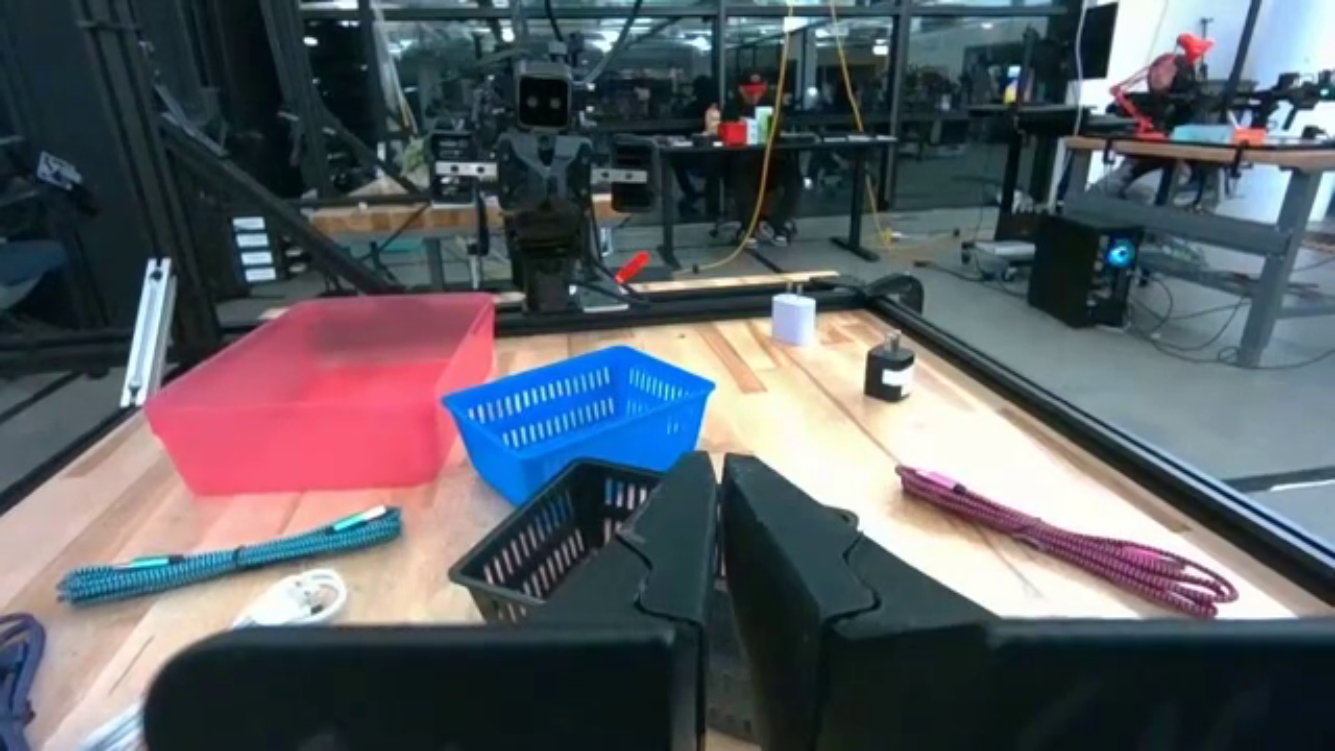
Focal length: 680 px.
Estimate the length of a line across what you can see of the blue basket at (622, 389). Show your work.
Physical size ≈ 15.8 cm
Opposite edges: (468, 451), (709, 391)
Size in pixels = sqrt((709 - 468)^2 + (451 - 391)^2) = 248 px
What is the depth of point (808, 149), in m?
4.356
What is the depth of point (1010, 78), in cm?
433.5
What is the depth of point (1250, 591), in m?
0.339
